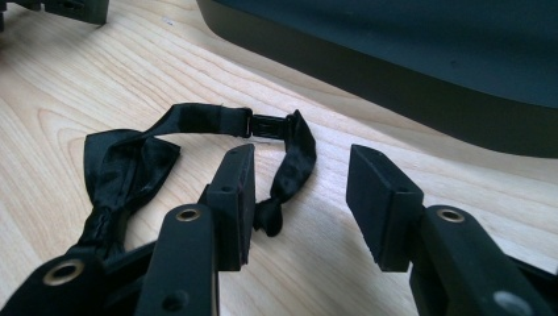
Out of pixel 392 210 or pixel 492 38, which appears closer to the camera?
pixel 392 210

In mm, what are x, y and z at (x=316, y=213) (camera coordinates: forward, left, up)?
(122, -16, -24)

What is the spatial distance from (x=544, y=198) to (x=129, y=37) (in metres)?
0.264

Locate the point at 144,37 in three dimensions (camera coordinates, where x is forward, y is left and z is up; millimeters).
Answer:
(213, 101, 90)

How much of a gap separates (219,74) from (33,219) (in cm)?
12.5

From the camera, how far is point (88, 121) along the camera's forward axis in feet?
0.573

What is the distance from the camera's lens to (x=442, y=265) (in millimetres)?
57

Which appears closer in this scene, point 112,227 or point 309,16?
point 112,227

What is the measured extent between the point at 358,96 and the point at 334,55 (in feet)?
0.085

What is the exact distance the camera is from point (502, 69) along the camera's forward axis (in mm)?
142

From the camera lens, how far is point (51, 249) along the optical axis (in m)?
0.134

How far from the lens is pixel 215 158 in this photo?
0.475 feet

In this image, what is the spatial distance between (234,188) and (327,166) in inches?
2.74

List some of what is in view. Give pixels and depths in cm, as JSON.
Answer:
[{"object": "bow", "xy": [124, 163], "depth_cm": 14.2}, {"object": "strap", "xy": [294, 148], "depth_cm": 12.0}]

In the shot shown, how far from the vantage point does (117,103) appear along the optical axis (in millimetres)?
179

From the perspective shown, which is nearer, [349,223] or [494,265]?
[494,265]

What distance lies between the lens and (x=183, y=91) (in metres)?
0.175

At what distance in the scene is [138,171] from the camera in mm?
142
